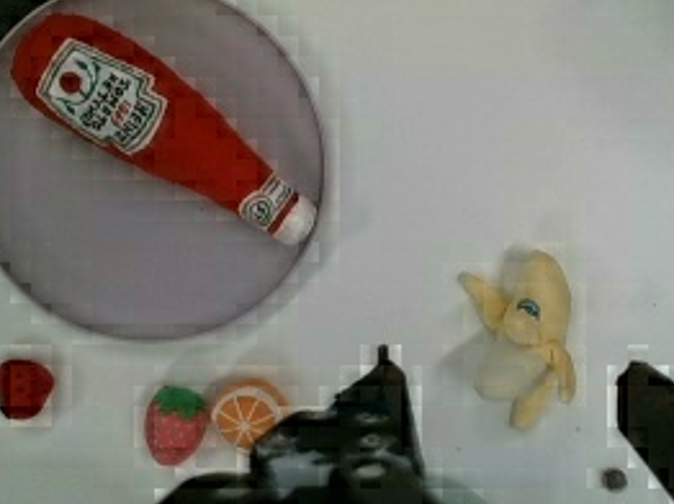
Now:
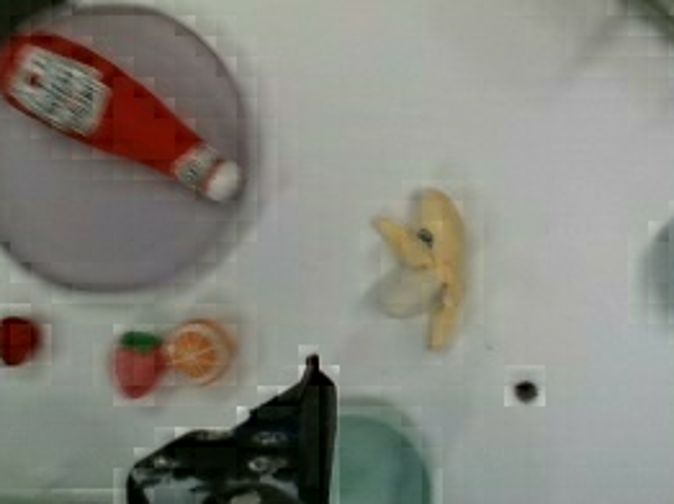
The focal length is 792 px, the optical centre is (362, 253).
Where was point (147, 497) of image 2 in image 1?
on the gripper
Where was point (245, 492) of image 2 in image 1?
on the gripper
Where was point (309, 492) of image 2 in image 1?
on the gripper
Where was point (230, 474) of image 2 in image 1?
on the gripper
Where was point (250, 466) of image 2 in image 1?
on the gripper
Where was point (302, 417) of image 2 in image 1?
on the gripper
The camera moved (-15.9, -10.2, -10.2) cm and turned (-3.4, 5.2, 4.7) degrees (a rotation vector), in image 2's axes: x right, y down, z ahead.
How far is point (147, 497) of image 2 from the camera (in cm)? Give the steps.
In image 1: it moves with the camera, so can't triangulate
Depth by eye ~ 11.1 cm
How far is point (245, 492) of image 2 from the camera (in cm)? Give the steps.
In image 1: it moves with the camera, so can't triangulate
Depth by eye ~ 10.3 cm
